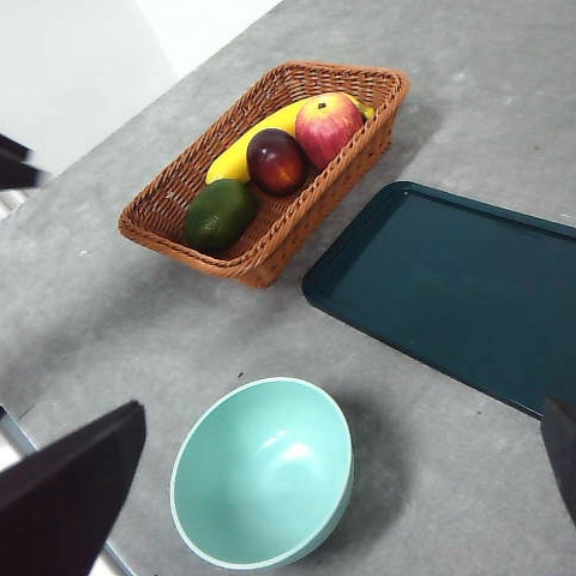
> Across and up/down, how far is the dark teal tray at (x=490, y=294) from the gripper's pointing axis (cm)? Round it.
The alignment correction needed for the dark teal tray at (x=490, y=294) in the gripper's frame is 12 cm right and 9 cm down.
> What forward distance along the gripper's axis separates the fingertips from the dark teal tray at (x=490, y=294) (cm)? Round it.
That'd be 29 cm.
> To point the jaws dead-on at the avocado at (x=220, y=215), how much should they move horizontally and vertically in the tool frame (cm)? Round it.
In the tool frame, pointing the fingers straight at the avocado at (x=220, y=215) calls for a shift of 12 cm left and 5 cm down.
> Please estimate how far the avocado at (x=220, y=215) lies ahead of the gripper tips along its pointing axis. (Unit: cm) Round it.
41 cm more.
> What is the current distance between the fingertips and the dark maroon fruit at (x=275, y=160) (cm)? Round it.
My estimate: 44 cm.
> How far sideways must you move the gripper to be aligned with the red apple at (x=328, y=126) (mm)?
Should be 14 mm left.
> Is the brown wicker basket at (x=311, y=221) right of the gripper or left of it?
Left, judging by the image.
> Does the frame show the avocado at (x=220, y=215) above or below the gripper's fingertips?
The avocado at (x=220, y=215) appears above the gripper's fingertips in the frame.
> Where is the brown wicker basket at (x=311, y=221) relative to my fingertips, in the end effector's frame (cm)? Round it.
Go 3 cm left, 6 cm down and 39 cm forward.
